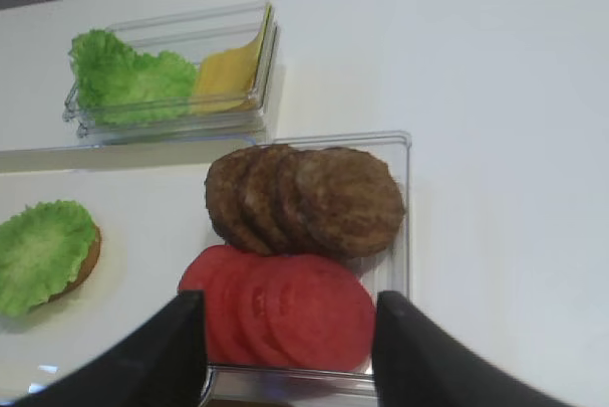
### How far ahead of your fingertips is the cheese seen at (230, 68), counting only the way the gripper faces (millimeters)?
around 414 mm

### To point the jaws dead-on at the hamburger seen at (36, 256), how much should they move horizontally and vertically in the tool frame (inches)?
8.8 in to the left; 4.6 in down

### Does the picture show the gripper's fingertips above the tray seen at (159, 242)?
no

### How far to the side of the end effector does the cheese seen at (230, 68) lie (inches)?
2.3 in to the left

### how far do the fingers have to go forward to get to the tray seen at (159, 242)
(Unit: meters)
around 0.298 m

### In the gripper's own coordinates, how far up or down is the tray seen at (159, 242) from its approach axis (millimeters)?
107 mm down

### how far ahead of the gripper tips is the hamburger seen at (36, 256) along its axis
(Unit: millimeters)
around 292 mm

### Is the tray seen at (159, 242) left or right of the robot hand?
left

